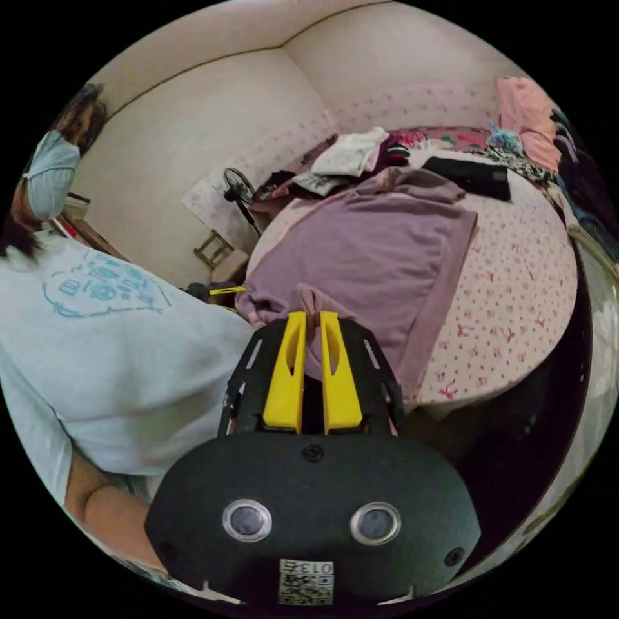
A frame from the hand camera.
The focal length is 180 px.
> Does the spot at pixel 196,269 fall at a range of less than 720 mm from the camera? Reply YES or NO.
NO
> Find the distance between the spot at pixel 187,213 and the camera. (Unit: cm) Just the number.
138
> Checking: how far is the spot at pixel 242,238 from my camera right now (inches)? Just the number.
72
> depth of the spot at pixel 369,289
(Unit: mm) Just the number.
354
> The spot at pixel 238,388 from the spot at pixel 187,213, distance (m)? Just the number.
2.07
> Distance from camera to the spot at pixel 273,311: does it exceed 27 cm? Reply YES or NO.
YES
